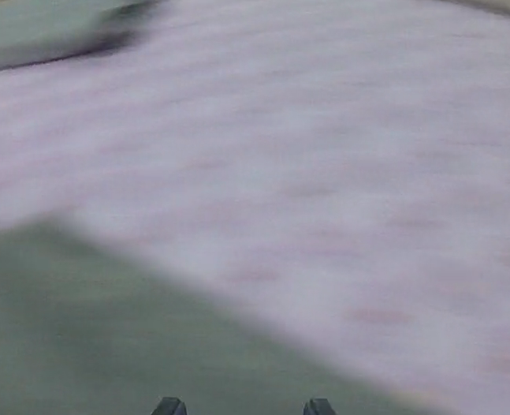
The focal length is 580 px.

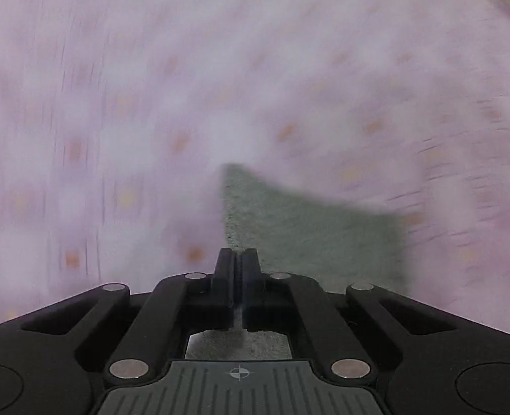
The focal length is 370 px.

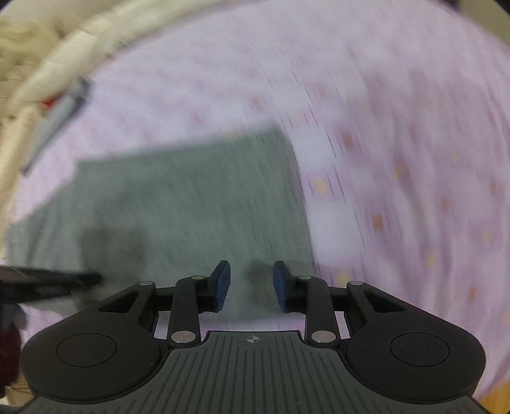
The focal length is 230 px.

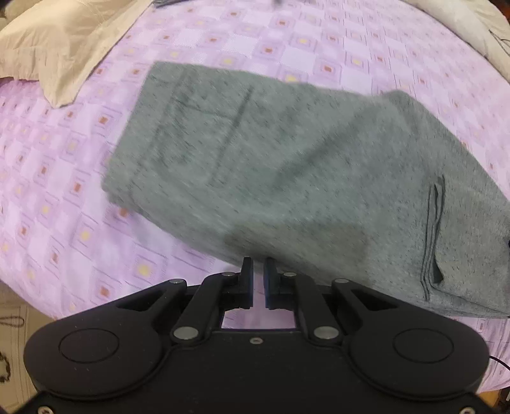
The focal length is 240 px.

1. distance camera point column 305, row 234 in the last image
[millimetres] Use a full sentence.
Point column 305, row 234 in the last image has a depth from the camera of 156 mm.
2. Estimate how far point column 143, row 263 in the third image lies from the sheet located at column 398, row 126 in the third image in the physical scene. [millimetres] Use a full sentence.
A string stretched from the sheet located at column 398, row 126 in the third image to point column 143, row 263 in the third image would measure 294 mm.
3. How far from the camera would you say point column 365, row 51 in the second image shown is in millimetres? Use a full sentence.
The distance from the camera to point column 365, row 51 in the second image shown is 329 mm.
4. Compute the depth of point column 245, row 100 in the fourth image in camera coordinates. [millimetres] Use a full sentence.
In camera coordinates, point column 245, row 100 in the fourth image has a depth of 187 mm.
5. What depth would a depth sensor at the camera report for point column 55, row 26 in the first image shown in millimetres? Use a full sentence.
The camera sees point column 55, row 26 in the first image shown at a depth of 587 mm.
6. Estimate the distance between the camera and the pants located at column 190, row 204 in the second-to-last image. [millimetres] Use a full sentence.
The range from the camera to the pants located at column 190, row 204 in the second-to-last image is 221 mm.
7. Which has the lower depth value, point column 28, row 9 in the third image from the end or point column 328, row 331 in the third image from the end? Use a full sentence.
Between point column 328, row 331 in the third image from the end and point column 28, row 9 in the third image from the end, the nearer to the camera turns out to be point column 328, row 331 in the third image from the end.
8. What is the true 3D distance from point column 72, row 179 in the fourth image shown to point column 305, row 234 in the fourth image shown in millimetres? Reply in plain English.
Straight-line distance, point column 72, row 179 in the fourth image shown to point column 305, row 234 in the fourth image shown: 231 mm.
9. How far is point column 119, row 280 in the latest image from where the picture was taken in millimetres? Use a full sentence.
Point column 119, row 280 in the latest image is at a depth of 176 mm.
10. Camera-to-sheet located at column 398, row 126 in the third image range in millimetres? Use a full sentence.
Judging by eye, the sheet located at column 398, row 126 in the third image is 199 mm from the camera.
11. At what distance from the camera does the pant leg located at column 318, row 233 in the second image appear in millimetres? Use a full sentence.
Judging by eye, the pant leg located at column 318, row 233 in the second image is 205 mm from the camera.
